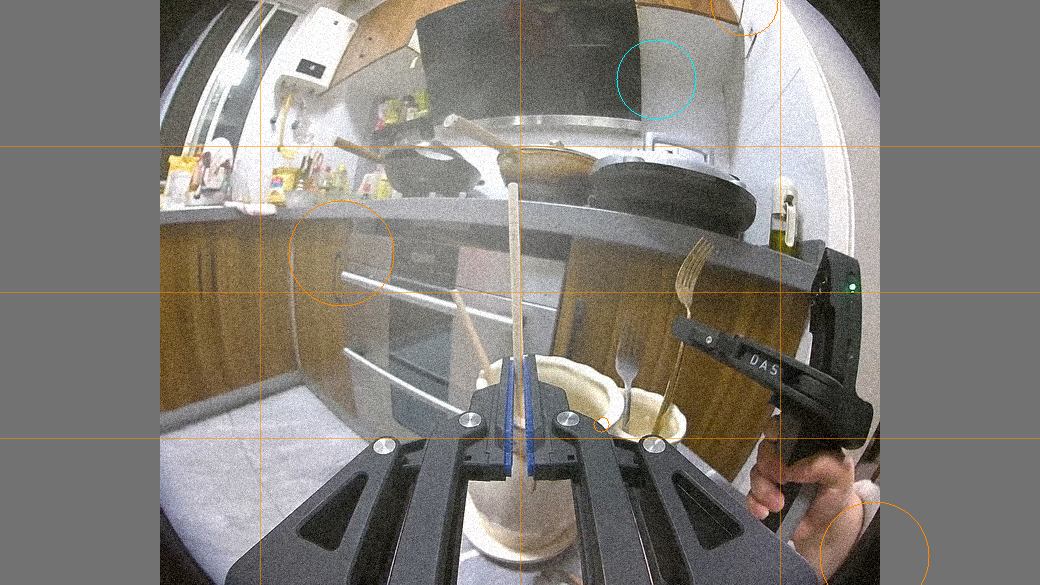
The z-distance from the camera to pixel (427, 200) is 475 millimeters.
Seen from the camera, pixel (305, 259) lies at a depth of 757 millimeters.
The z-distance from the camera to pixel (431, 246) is 519 millimeters.
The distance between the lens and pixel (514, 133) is 992 millimeters.
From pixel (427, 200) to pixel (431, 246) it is 92 millimeters.
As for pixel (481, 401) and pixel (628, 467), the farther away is pixel (481, 401).
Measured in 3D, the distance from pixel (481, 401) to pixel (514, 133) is 1144 millimeters.
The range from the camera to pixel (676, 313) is 365 millimeters.
